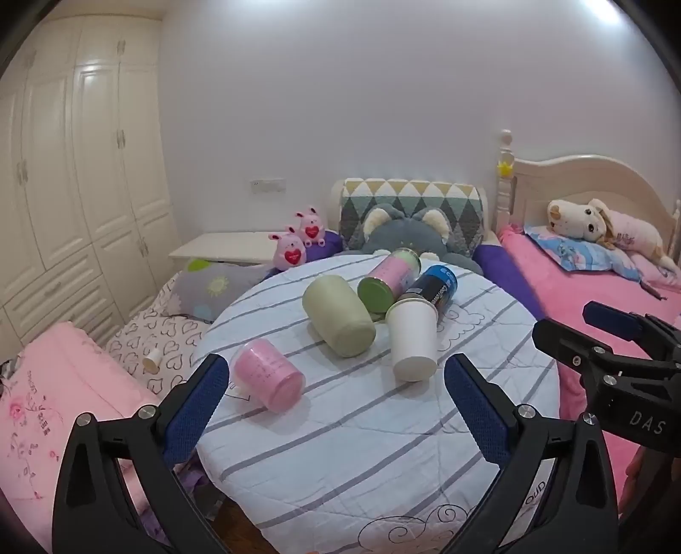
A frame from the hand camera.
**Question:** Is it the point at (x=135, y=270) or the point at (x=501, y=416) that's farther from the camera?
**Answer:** the point at (x=135, y=270)

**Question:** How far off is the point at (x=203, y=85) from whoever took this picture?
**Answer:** about 47.0 inches

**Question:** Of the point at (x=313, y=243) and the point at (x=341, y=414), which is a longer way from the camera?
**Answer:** the point at (x=313, y=243)

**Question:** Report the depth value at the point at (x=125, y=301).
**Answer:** about 55.2 inches

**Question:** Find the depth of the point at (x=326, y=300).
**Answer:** about 13.8 inches

